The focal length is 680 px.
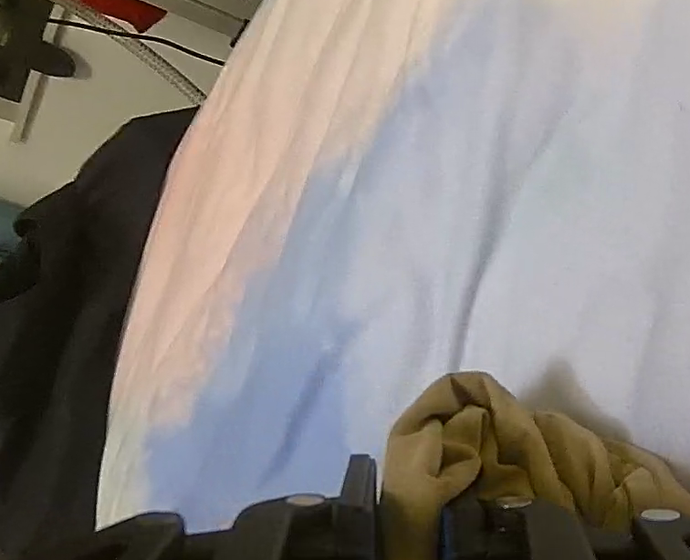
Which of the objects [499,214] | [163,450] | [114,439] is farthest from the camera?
[114,439]

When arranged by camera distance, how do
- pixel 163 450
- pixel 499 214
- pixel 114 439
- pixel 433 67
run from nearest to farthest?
pixel 499 214 → pixel 433 67 → pixel 163 450 → pixel 114 439

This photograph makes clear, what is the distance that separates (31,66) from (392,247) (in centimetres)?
167.1

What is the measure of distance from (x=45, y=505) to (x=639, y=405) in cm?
52.0

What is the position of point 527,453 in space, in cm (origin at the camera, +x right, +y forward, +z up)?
(3.2, 11.4, -3.0)

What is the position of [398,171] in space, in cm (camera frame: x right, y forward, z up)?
(1.9, 24.0, 3.9)

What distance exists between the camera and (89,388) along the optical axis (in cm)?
52.1

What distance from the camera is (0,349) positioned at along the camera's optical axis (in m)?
0.512

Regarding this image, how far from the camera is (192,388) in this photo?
37.5 cm

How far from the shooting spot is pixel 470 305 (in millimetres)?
191

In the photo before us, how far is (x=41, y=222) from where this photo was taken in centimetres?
54.0

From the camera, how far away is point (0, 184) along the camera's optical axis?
1.795 meters

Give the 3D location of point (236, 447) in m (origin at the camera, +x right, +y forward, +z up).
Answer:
(-0.051, 0.304, -0.076)

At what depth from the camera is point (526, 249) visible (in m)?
0.178

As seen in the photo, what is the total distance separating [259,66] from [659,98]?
1.068 ft

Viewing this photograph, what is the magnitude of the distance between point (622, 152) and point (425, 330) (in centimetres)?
8.0

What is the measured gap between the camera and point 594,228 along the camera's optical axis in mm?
158

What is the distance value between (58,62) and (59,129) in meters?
0.208

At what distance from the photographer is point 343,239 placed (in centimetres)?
26.2

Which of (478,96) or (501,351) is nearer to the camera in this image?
(501,351)

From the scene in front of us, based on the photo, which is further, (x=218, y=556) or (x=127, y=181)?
(x=127, y=181)

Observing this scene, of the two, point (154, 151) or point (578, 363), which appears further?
point (154, 151)

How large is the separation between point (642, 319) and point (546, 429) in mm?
36
